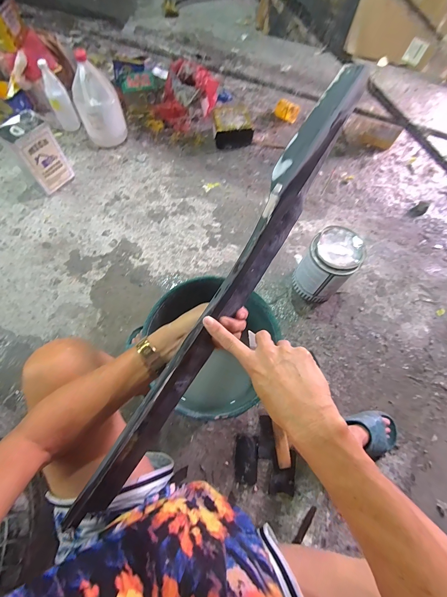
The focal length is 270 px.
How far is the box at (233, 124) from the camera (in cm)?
124.8
